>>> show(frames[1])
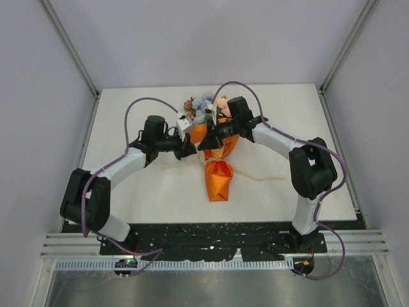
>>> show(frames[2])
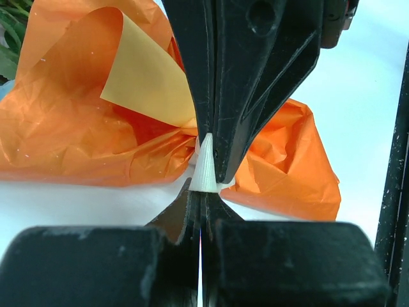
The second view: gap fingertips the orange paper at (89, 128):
10.4 cm.
